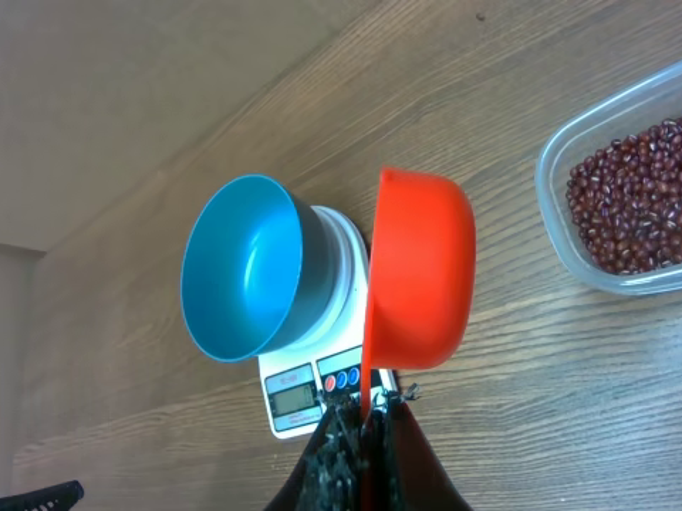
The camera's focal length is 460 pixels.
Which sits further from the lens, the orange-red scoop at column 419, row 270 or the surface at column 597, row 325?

the surface at column 597, row 325

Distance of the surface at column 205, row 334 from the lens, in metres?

0.441 metres

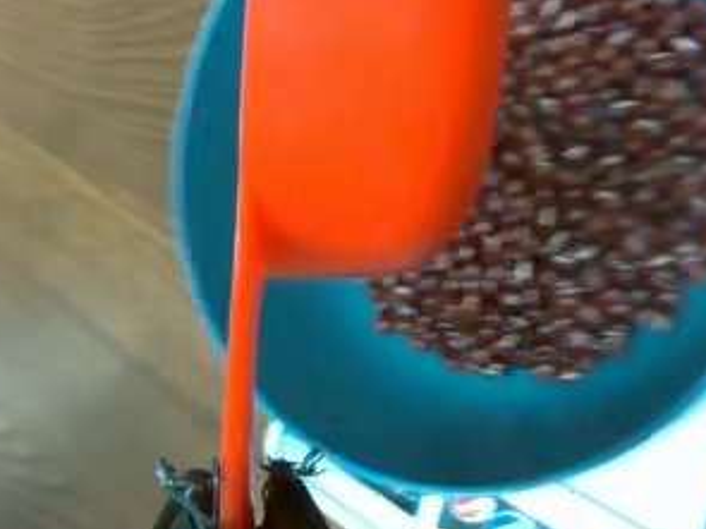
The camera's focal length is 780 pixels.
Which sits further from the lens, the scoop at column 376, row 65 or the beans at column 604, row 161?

the beans

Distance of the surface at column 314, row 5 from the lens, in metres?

0.082 metres

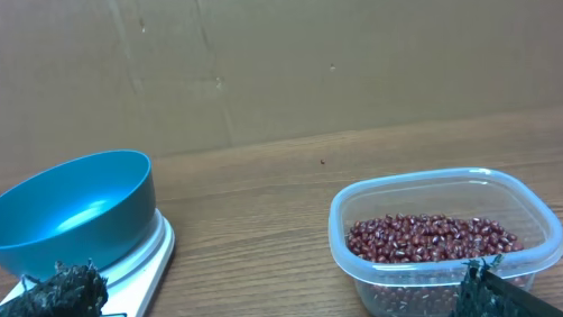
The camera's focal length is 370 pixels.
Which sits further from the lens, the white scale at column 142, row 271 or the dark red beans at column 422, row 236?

the white scale

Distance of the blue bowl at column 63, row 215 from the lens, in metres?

0.420 metres

